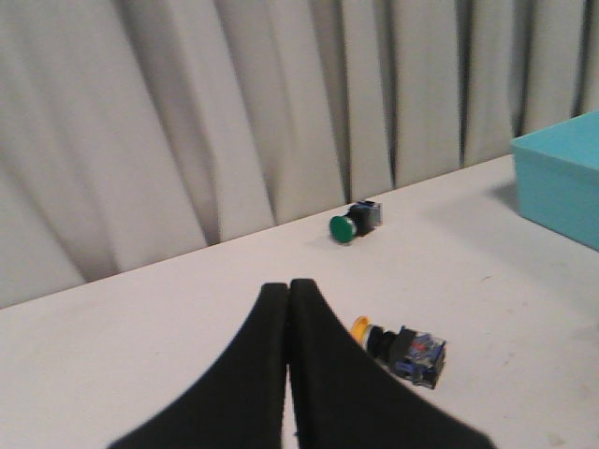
Prompt: Based on the image, is the green button less than 0.06 m across? Format: JSON
Response: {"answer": true}

Prompt: Compared to the turquoise box located at (x=556, y=158), is the green button more to the left or to the right in this photo? Format: JSON
Response: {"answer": "left"}

Prompt: Is the green button down or up from the turquoise box located at (x=556, y=158) as it appears in the image? Format: JSON
Response: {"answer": "down"}

